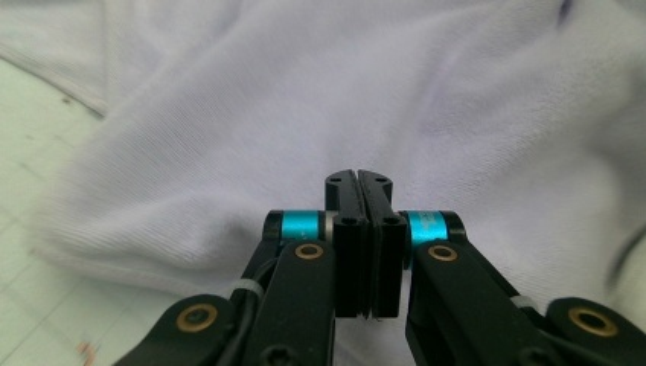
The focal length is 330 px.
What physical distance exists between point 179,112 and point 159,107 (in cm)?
1.0

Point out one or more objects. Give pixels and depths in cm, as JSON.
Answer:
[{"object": "cloth", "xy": [381, 92], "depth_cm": 18.8}]

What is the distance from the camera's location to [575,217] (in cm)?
14.8

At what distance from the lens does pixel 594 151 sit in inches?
6.46

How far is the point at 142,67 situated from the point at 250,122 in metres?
0.08

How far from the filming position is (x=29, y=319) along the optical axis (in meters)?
0.13

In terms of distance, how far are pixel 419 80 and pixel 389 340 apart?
0.465ft

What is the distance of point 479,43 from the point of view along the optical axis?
196mm

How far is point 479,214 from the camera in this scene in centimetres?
15.6

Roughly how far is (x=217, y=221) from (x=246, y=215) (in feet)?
0.04

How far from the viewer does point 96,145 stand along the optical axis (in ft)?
0.49

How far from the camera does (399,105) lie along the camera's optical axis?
18.2 cm

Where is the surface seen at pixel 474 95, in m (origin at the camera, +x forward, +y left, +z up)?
(0.183, -0.084, 0.049)

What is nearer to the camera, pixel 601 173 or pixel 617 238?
pixel 617 238

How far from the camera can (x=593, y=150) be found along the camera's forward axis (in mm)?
164

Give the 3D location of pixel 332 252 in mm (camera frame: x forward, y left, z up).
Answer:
(73, -2, -15)

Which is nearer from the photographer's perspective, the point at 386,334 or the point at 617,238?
the point at 386,334

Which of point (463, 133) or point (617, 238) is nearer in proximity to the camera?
point (617, 238)
